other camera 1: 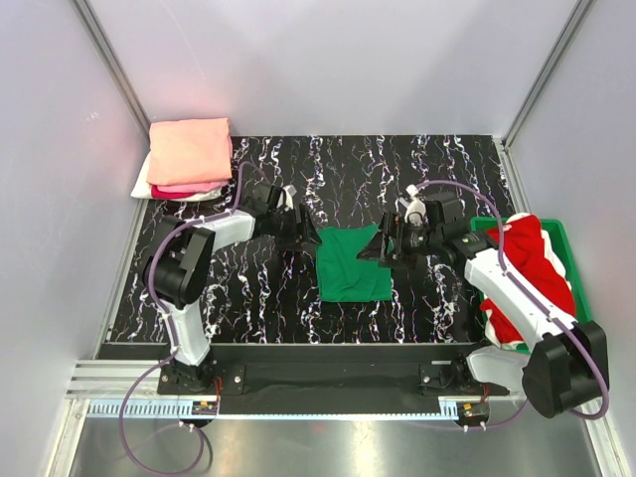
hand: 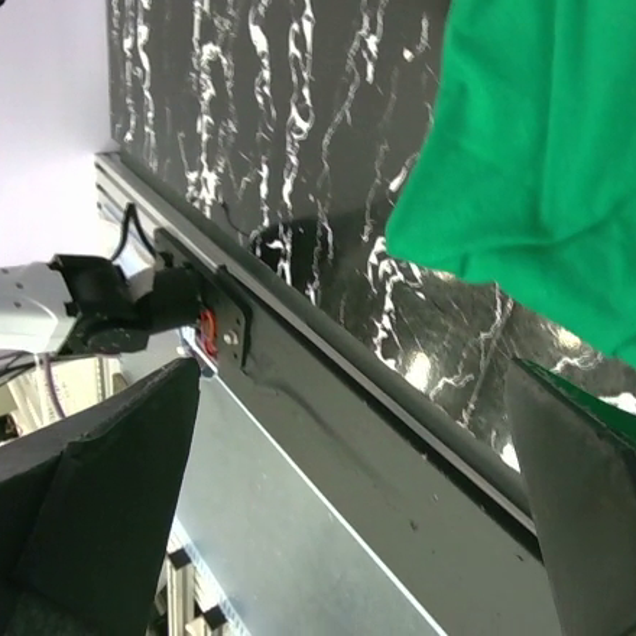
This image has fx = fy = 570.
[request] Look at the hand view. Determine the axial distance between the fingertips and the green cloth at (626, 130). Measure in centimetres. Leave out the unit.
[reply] 11.1
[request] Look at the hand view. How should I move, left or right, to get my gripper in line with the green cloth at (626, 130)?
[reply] right
